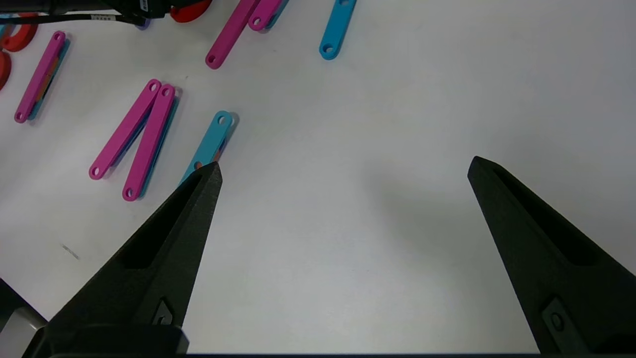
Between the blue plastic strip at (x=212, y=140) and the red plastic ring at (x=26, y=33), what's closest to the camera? The blue plastic strip is nearer the lens.
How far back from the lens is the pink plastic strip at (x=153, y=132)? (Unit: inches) Approximately 13.3 inches.
